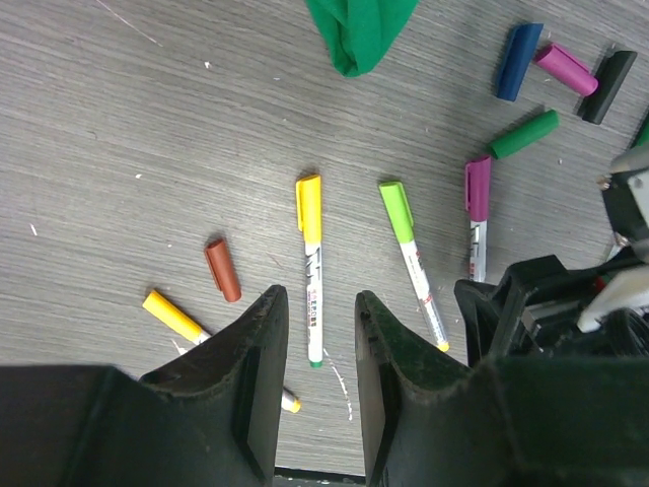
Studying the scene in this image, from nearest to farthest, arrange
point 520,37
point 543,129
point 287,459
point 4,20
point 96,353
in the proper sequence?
point 4,20
point 520,37
point 543,129
point 96,353
point 287,459

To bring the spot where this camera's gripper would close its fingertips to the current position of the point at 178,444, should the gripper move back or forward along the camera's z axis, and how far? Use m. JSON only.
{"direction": "back", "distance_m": 0.099}

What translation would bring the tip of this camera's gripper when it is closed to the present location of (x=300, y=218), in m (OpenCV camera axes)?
(-0.013, -0.034, 0.119)

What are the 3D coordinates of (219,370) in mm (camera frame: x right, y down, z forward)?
(-19, 23, 79)

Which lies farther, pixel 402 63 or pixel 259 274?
pixel 259 274

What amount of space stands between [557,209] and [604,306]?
149 mm

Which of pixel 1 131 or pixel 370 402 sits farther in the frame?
pixel 1 131

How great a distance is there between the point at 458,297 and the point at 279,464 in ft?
0.686

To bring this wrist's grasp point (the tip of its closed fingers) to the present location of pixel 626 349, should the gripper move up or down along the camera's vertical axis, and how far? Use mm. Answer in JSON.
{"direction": "down", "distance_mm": 24}

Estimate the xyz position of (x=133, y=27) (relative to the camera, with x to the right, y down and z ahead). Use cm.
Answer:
(-9.5, -10.7, 21.8)

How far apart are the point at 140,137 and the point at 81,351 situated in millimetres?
153

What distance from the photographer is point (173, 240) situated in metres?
0.268

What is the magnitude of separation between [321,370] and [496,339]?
5.89 inches

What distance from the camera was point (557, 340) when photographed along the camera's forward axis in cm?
17.3

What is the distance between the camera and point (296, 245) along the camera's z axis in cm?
28.1

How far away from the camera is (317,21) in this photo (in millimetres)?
224

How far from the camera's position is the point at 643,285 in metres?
0.151

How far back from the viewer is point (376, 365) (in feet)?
0.271

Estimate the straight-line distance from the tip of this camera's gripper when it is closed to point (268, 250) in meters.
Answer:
0.136

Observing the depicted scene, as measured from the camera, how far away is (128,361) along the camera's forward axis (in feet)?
0.984

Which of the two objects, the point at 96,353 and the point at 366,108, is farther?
the point at 96,353

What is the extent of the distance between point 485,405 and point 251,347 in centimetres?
6.5

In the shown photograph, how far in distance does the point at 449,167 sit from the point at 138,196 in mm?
188

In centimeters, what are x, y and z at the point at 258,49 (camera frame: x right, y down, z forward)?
(-3.5, -10.2, 23.0)

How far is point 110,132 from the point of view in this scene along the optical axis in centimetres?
23.7

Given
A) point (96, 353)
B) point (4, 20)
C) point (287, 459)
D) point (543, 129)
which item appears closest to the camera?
point (4, 20)

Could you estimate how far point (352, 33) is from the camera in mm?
208
